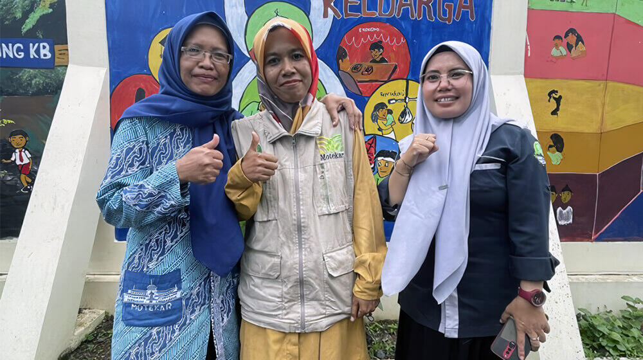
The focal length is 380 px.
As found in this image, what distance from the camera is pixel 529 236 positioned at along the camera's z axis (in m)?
1.43

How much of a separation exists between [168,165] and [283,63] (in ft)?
2.03

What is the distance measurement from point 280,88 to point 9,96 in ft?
10.6

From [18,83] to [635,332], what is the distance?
578 centimetres

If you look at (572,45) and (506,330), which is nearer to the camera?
(506,330)

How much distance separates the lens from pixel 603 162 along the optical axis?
11.9 ft

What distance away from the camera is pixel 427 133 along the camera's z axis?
1.66 meters

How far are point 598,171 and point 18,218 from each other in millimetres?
5485

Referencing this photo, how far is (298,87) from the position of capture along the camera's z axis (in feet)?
5.25

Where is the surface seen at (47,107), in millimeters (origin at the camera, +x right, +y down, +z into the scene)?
(-2491, -659, 3457)

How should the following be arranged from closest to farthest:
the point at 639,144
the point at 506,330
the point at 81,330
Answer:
the point at 506,330 → the point at 81,330 → the point at 639,144

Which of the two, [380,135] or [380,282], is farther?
[380,135]

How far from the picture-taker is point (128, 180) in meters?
1.47

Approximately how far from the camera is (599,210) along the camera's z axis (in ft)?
12.0

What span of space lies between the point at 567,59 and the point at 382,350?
3.09 meters

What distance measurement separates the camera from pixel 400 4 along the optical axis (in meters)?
3.38

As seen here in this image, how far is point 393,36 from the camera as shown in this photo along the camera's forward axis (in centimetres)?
340

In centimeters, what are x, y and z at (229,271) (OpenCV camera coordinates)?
(-38, 37, 155)

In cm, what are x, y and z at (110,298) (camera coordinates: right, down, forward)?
(-190, 107, 341)

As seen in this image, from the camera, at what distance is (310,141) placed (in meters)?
1.62

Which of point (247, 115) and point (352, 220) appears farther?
point (247, 115)

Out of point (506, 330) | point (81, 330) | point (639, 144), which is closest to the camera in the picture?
point (506, 330)

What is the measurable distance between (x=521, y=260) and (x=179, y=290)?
1.35 metres
